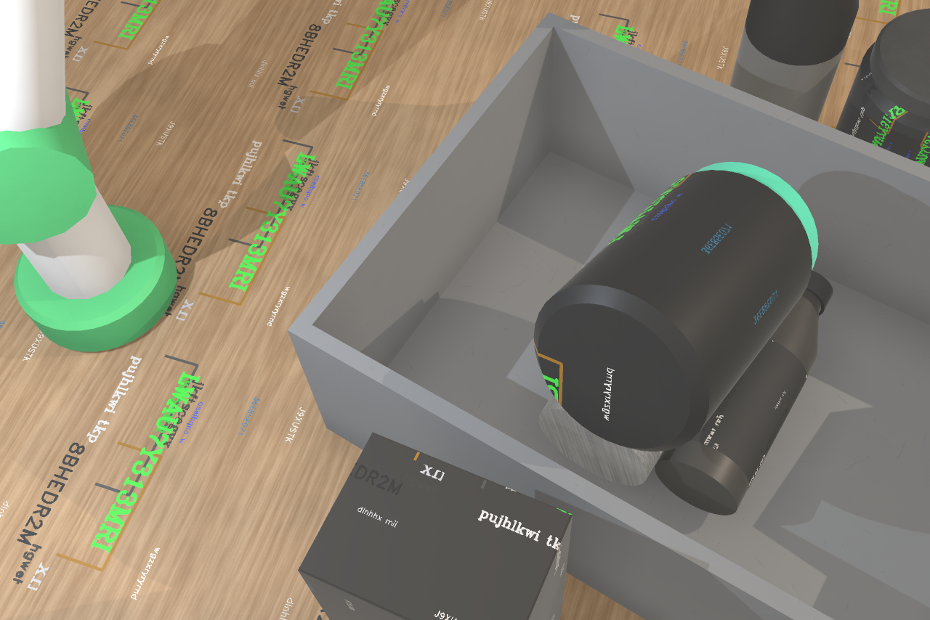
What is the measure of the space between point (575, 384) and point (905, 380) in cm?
25.3

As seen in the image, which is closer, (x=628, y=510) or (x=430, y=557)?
(x=430, y=557)

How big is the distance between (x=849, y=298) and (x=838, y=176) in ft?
0.33

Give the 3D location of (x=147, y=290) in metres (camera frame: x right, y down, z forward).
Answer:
(-0.198, -0.012, 0.643)

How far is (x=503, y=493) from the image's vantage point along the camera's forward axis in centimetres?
42.9

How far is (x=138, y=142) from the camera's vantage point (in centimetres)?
74.9

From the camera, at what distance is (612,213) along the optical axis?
27.24 inches

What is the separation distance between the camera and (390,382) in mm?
504

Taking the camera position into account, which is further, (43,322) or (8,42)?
(43,322)

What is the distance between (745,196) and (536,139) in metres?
0.21

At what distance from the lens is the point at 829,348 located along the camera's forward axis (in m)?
0.63

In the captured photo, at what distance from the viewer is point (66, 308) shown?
63.7cm

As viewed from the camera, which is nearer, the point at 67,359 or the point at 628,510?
the point at 628,510

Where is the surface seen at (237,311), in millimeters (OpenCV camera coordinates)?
(-147, 1, 670)

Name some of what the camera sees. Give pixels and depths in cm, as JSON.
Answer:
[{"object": "bottle", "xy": [748, 414], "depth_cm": 56.0}]

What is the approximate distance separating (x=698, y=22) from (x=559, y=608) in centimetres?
46.5

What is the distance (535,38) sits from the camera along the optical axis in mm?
617

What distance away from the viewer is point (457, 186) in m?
0.60
